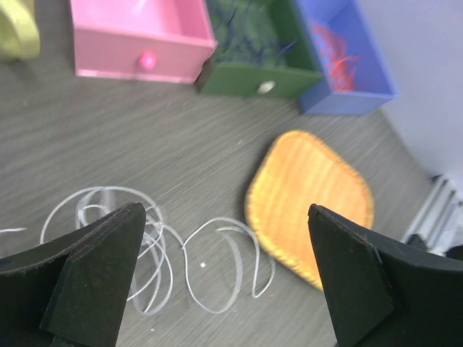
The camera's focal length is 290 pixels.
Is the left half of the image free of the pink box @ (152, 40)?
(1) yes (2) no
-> (2) no
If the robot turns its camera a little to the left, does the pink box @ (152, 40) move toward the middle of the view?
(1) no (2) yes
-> (2) yes
